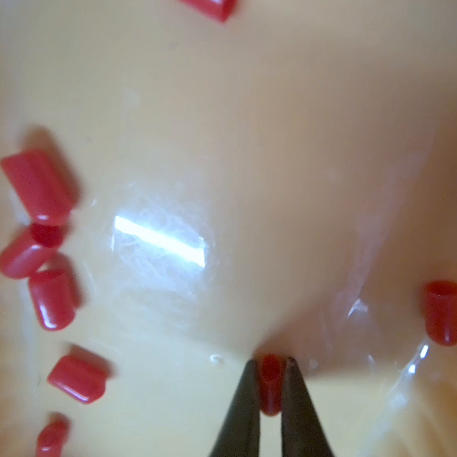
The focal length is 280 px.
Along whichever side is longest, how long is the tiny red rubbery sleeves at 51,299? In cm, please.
1.8 cm.

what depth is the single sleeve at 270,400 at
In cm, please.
8.8 cm.

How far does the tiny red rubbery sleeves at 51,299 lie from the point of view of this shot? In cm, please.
8.2 cm.

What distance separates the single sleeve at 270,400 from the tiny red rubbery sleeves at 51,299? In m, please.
0.072 m.

